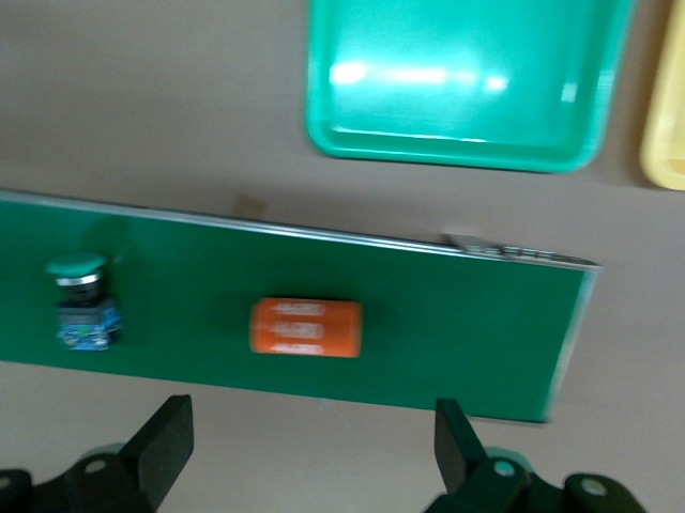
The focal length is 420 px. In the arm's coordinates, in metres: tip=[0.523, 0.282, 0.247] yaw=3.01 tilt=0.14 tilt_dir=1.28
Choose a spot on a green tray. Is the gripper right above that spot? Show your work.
Green tray: at (465, 82)
Spot straight below the gripper: (334, 274)
Error right in the picture ≈ 0.114 m
Error up in the picture ≈ 0.156 m
Picture right, in the arm's axes = (cos(yaw), sin(yaw)) = (cos(3.01), sin(3.01)) = (-0.991, 0.131)
Picture up, in the arm's axes = (-sin(yaw), cos(yaw)) = (-0.131, -0.991)
Move = error right × picture right + error up × picture up = 0.114 × (-0.991, 0.131) + 0.156 × (-0.131, -0.991) = (-0.133, -0.140) m
New position = tip + move = (0.523, 0.282) + (-0.133, -0.140) = (0.390, 0.142) m
Length of the move = √((-0.133)² + (-0.140)²) = 0.193 m
Lined up (within 0.02 m)? 0.193 ≥ 0.02, so no
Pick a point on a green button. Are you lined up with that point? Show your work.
Green button: at (75, 264)
Spot straight below the gripper: (334, 274)
Error right in the picture ≈ -0.209 m
Error up in the picture ≈ 0.013 m
Picture right, in the arm's axes = (cos(yaw), sin(yaw)) = (cos(3.01), sin(3.01)) = (-0.991, 0.131)
Picture up, in the arm's axes = (-sin(yaw), cos(yaw)) = (-0.131, -0.991)
Move = error right × picture right + error up × picture up = -0.209 × (-0.991, 0.131) + 0.013 × (-0.131, -0.991) = (0.205, -0.040) m
New position = tip + move = (0.523, 0.282) + (0.205, -0.040) = (0.728, 0.242) m
Length of the move = √(0.205² + (-0.040)²) = 0.209 m
Lined up (within 0.02 m)? 0.209 ≥ 0.02, so no
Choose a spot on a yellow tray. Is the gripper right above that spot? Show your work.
Yellow tray: at (665, 133)
Spot straight below the gripper: (334, 274)
Error right in the picture ≈ 0.299 m
Error up in the picture ≈ 0.113 m
Picture right, in the arm's axes = (cos(yaw), sin(yaw)) = (cos(3.01), sin(3.01)) = (-0.991, 0.131)
Picture up, in the arm's axes = (-sin(yaw), cos(yaw)) = (-0.131, -0.991)
Move = error right × picture right + error up × picture up = 0.299 × (-0.991, 0.131) + 0.113 × (-0.131, -0.991) = (-0.311, -0.073) m
New position = tip + move = (0.523, 0.282) + (-0.311, -0.073) = (0.212, 0.209) m
Length of the move = √((-0.311)² + (-0.073)²) = 0.319 m
Lined up (within 0.02 m)? 0.319 ≥ 0.02, so no
